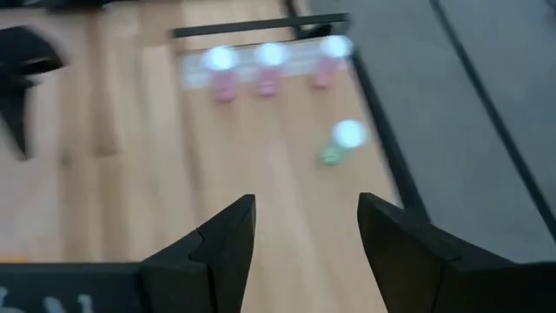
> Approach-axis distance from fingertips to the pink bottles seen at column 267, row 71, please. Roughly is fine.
7 in.
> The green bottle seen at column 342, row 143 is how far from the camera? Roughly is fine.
10 in.
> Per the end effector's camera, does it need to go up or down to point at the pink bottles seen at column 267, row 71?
Up.
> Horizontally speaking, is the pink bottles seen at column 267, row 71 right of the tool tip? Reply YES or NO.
NO.
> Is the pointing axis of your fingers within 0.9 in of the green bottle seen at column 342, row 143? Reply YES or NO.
NO.
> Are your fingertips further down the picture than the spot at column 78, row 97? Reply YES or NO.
YES.
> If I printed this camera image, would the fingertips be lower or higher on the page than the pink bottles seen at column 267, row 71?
Lower.
